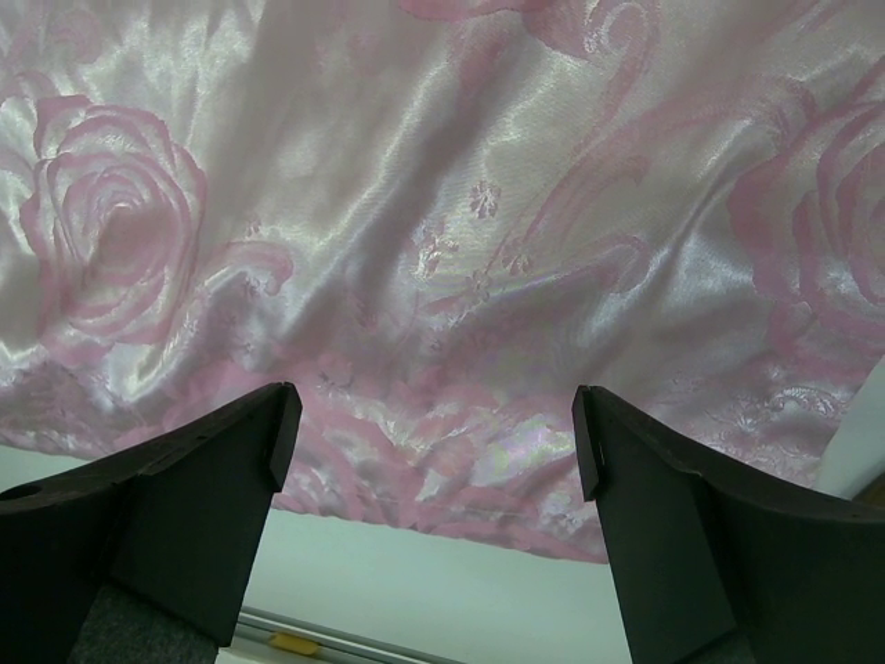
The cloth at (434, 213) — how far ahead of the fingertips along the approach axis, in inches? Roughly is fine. 4
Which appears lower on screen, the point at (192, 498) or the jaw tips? the point at (192, 498)
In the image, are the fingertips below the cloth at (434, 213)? yes
